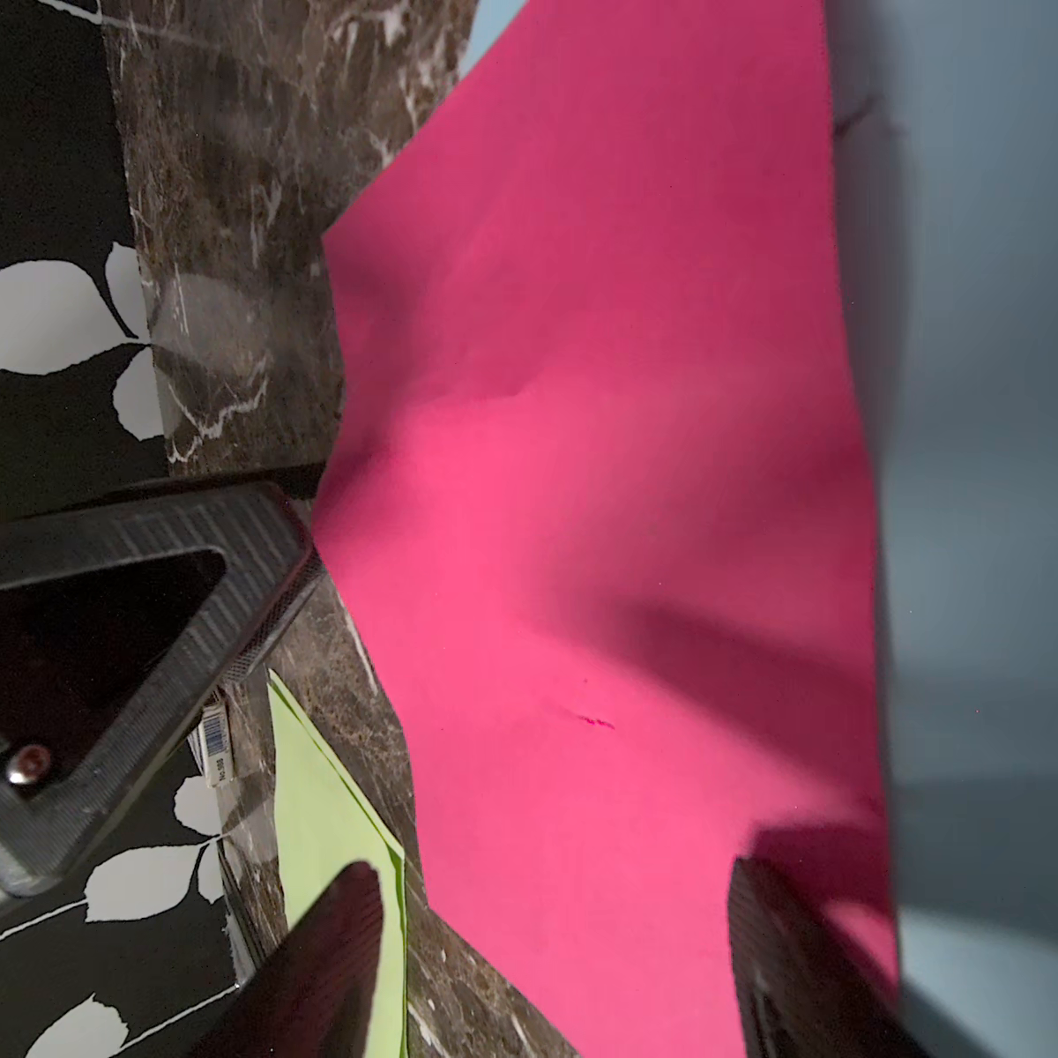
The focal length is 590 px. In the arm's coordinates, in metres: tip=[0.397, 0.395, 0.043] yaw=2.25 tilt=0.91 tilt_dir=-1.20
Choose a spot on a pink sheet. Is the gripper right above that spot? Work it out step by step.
Pink sheet: at (596, 509)
Spot straight below the gripper: (653, 818)
Offset right in the picture ≈ -0.013 m
Offset up in the picture ≈ 0.052 m
Picture right, in the arm's axes = (cos(yaw), sin(yaw)) = (cos(2.25), sin(2.25)) = (-0.628, 0.778)
Picture up, in the arm's axes = (-sin(yaw), cos(yaw)) = (-0.778, -0.628)
Move = offset right × picture right + offset up × picture up = -0.013 × (-0.628, 0.778) + 0.052 × (-0.778, -0.628) = (-0.032, -0.043) m
Target = tip + move = (0.397, 0.395) + (-0.032, -0.043) = (0.365, 0.352) m
Length of the move = √((-0.032)² + (-0.043)²) = 0.054 m
Lined up (within 0.02 m)? 0.054 ≥ 0.02, so no
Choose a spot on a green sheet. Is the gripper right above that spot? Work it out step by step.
Green sheet: at (331, 831)
Spot straight below the gripper: (653, 818)
Offset right in the picture ≈ -0.181 m
Offset up in the picture ≈ -0.108 m
Picture right, in the arm's axes = (cos(yaw), sin(yaw)) = (cos(2.25), sin(2.25)) = (-0.628, 0.778)
Picture up, in the arm's axes = (-sin(yaw), cos(yaw)) = (-0.778, -0.628)
Move = offset right × picture right + offset up × picture up = -0.181 × (-0.628, 0.778) + (-0.108) × (-0.778, -0.628) = (0.198, -0.073) m
Target = tip + move = (0.397, 0.395) + (0.198, -0.073) = (0.595, 0.322) m
Length of the move = √(0.198² + (-0.073)²) = 0.211 m
Lined up (within 0.02 m)? 0.211 ≥ 0.02, so no
